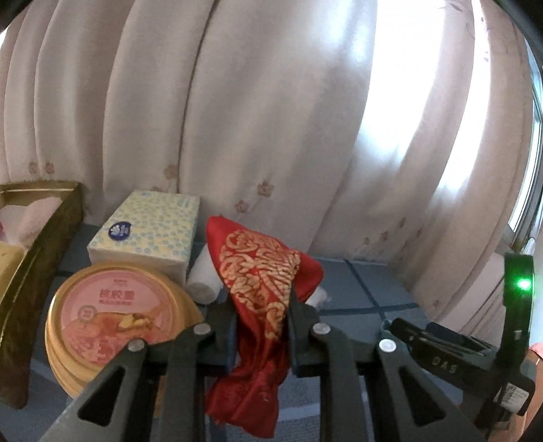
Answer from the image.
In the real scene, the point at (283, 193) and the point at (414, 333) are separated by 8 in, point to point.
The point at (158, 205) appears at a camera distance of 8 in.
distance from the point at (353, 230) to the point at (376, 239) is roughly 2 in
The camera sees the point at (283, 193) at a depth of 10 in.
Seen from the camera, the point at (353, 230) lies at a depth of 12 in.
